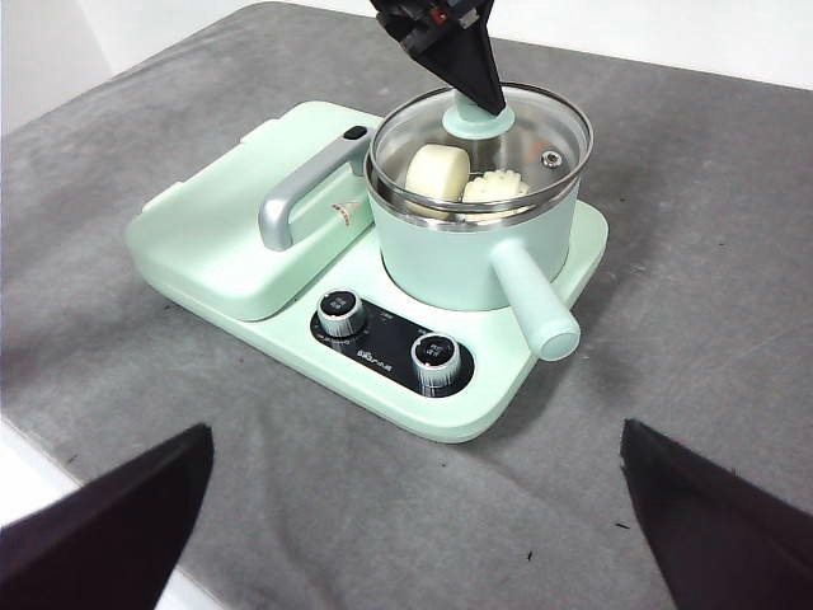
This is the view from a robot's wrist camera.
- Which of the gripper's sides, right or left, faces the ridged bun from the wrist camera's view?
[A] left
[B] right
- [B]
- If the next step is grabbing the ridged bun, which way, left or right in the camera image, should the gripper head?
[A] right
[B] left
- [A]
